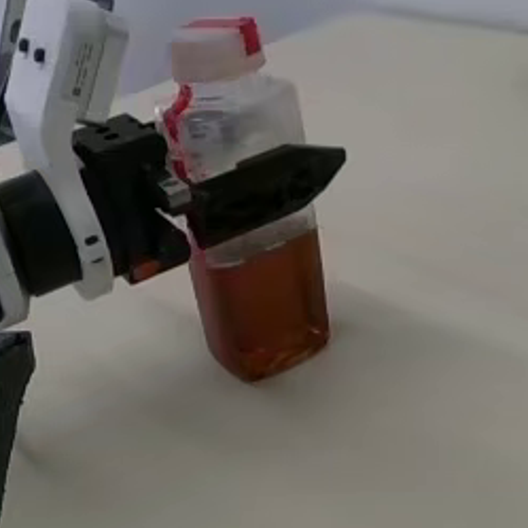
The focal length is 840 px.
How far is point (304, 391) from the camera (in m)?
0.368
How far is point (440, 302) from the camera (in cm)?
40.8
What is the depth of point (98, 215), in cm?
32.0
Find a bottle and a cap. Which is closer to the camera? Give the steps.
Bottle: pixel (261, 280), depth: about 35.5 cm
Cap: pixel (213, 47), depth: about 32.1 cm
Comparison: 32.1 < 35.5
Closer to the camera: cap
